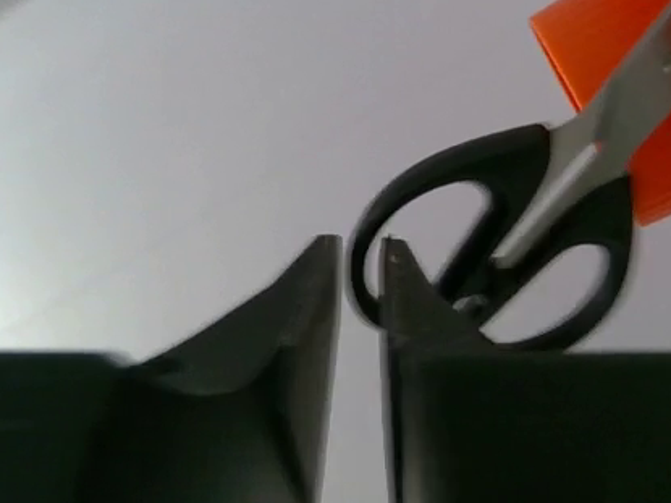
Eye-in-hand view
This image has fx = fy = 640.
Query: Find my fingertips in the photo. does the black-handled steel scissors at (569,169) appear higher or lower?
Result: In the photo, the black-handled steel scissors at (569,169) appears higher than the fingertips.
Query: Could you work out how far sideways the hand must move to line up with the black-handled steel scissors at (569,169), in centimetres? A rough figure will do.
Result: For the black-handled steel scissors at (569,169): 5 centimetres right.
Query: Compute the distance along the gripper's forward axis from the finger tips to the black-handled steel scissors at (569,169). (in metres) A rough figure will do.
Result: Around 0.01 metres to go.
